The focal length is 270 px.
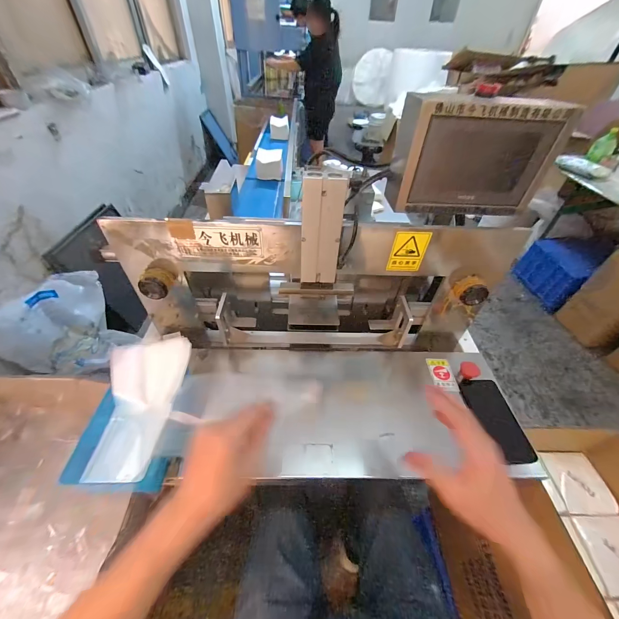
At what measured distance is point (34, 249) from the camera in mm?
1188

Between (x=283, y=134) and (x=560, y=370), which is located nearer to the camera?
(x=560, y=370)

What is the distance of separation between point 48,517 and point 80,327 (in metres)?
0.785

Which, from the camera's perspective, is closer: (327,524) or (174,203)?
(327,524)

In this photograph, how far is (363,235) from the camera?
3.436 ft

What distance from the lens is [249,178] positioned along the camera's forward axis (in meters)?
1.338

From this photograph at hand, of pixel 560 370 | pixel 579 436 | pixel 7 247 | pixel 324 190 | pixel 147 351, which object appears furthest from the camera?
pixel 560 370

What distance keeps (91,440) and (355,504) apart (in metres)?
0.519

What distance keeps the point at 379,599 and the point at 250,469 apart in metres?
0.440

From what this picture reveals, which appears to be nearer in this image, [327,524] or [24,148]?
[327,524]

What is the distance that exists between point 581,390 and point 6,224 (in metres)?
2.775

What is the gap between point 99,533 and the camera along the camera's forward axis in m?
0.589

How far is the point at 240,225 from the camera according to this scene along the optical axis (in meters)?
0.448

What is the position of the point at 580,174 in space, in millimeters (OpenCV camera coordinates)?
(1591, -794, 1605)

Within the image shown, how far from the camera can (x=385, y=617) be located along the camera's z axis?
1.550ft

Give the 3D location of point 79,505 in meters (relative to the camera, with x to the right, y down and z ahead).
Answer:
(-0.511, 0.435, 0.605)

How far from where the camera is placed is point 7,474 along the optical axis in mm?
601

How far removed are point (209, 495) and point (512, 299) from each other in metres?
2.017

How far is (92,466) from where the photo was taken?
42.2cm

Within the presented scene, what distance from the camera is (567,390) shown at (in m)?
1.495

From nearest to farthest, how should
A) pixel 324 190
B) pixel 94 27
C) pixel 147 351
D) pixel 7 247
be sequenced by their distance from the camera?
pixel 324 190 → pixel 147 351 → pixel 7 247 → pixel 94 27

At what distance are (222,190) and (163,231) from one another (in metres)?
0.493

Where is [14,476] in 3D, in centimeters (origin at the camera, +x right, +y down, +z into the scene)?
(-65.9, 37.4, 61.1)
